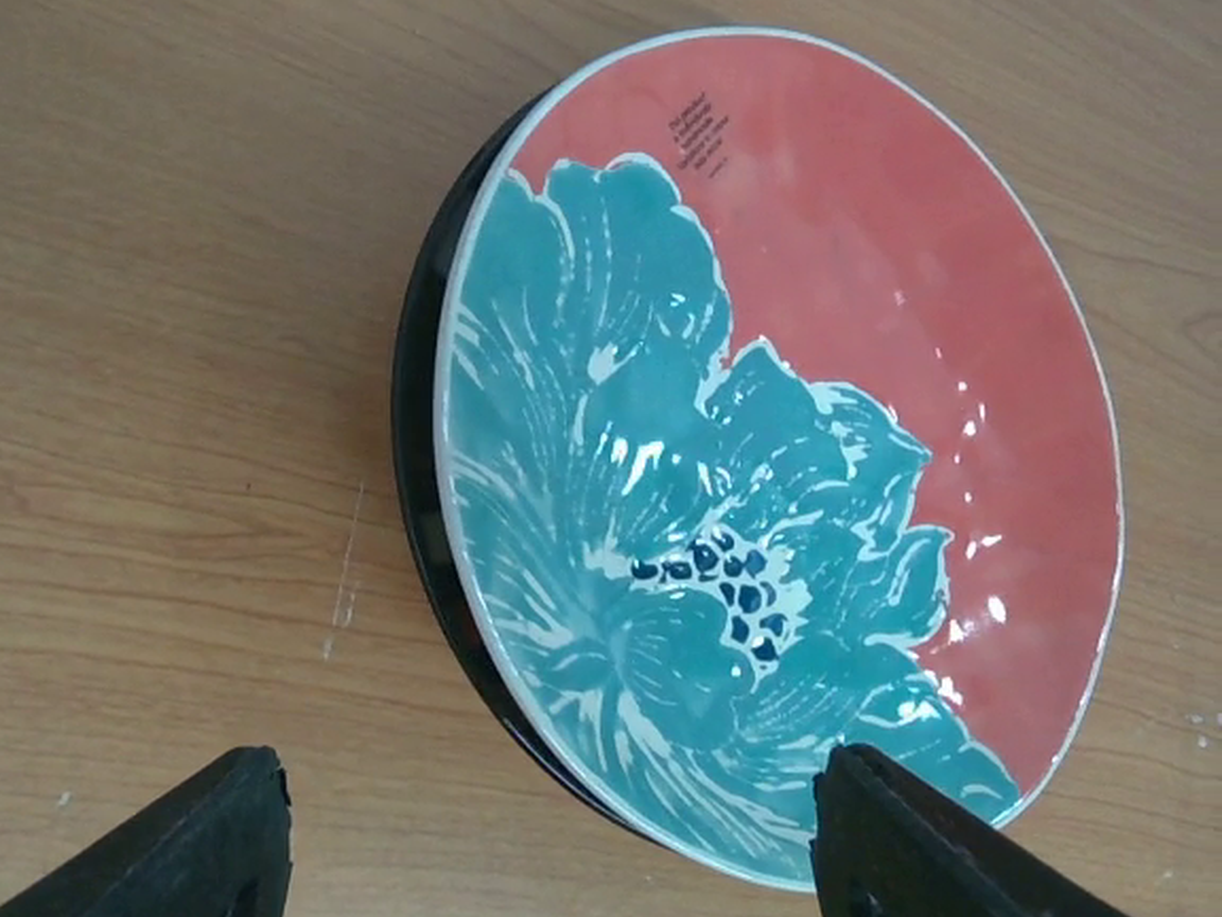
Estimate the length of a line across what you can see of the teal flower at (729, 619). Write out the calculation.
True size ≈ 17.1 cm
Edges: (596, 170), (807, 882)
Apparent size = √((807 − 596)² + (882 − 170)²) = 743 px
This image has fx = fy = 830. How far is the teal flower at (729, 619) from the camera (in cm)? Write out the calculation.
Depth = focal length × true size / apparent size = 830 × 17.1 / 743 = 19.1 cm
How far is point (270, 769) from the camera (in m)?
0.091
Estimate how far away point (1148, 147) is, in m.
0.372
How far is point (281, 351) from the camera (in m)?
0.218
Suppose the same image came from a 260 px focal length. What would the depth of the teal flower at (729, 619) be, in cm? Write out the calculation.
Depth = focal length × true size / apparent size = 260 × 17.1 / 743 = 6.0 cm
